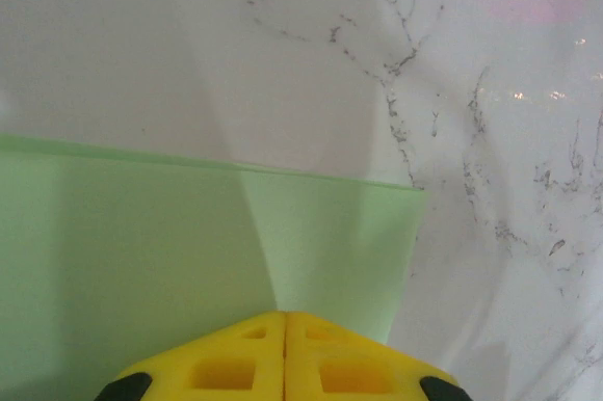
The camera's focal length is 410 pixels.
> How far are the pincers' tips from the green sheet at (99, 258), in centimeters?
4.8 cm.
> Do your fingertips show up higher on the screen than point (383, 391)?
Yes.
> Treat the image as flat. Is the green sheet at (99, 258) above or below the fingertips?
Above.
